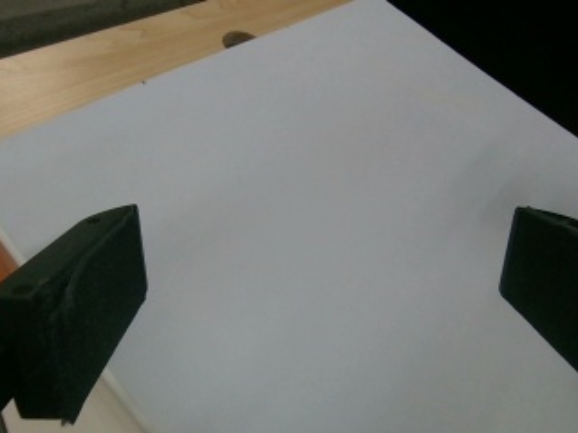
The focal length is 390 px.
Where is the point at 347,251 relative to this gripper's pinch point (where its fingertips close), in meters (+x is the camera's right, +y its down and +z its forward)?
(0.038, 0.022, 0.200)

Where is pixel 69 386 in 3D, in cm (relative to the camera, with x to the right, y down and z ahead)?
(-3.7, 2.9, 6.5)

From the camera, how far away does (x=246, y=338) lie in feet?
0.822

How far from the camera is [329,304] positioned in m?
0.282

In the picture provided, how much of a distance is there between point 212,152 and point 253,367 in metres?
0.177

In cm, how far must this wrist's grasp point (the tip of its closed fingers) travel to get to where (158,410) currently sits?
16.4

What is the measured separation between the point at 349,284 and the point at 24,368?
25.2 centimetres

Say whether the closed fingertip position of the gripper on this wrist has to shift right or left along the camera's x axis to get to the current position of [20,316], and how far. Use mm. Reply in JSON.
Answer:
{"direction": "left", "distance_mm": 49}

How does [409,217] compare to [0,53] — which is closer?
[409,217]

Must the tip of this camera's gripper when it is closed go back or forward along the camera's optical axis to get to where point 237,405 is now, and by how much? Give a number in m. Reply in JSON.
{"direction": "forward", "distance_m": 0.114}

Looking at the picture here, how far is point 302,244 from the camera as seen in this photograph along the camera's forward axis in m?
0.305

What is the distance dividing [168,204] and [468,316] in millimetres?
248

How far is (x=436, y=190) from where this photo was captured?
383mm

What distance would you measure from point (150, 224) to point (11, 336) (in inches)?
8.87

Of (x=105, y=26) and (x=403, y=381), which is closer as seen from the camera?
(x=403, y=381)

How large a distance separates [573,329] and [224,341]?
20.1 centimetres

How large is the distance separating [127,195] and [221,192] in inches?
2.76

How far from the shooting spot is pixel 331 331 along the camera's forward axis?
0.270 meters

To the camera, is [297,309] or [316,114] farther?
[316,114]

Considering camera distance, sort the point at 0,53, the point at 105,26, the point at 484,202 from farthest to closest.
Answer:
the point at 105,26, the point at 0,53, the point at 484,202

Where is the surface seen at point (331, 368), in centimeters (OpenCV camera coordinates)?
(2.8, 10.0, 25.5)

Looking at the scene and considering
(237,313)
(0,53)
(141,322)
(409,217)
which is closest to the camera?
(141,322)

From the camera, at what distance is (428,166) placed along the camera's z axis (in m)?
0.399

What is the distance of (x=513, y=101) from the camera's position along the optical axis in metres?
0.517

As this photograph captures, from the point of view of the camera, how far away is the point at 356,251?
31.5cm

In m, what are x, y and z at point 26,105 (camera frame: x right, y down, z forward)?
(-0.223, -0.094, 0.324)

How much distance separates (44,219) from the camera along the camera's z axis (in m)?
0.257
